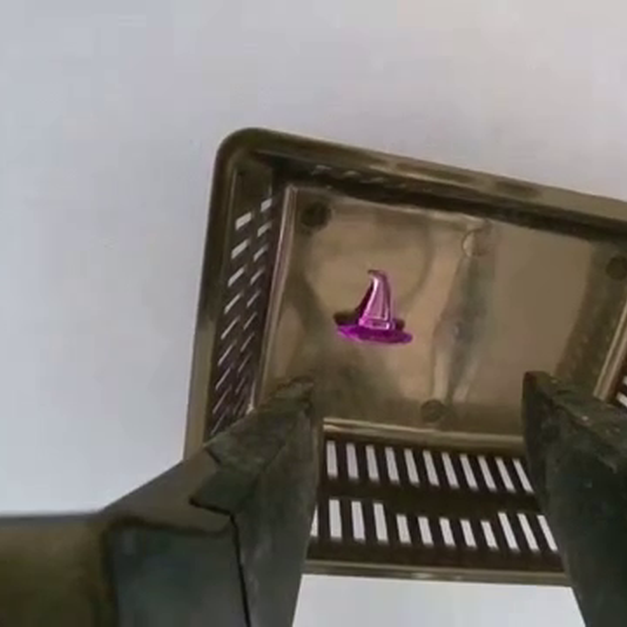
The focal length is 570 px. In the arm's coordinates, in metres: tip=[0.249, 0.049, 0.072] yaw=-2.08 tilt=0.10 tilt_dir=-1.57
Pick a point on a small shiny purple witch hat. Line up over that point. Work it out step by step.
Small shiny purple witch hat: at (371, 324)
Going straight down, the gripper lands at: (382, 304)
Gap right in the image ≈ -0.003 m
Gap up in the image ≈ -0.006 m
Image right, in the arm's axes = (cos(yaw), sin(yaw)) = (cos(-2.08), sin(-2.08)) = (-0.487, -0.873)
Image up, in the arm's axes = (-sin(yaw), cos(yaw)) = (0.873, -0.487)
Move = gap right * image right + gap up * image up = -0.003 * (-0.487, -0.873) + (-0.006) * (0.873, -0.487) = (-0.004, 0.006) m
Goal = tip + move = (0.249, 0.049) + (-0.004, 0.006) = (0.245, 0.055) m
Length of the move = sqrt((-0.004)^2 + 0.006^2) = 0.007 m
Already lined up (within 0.02 m)? 0.007 < 0.02, so yes
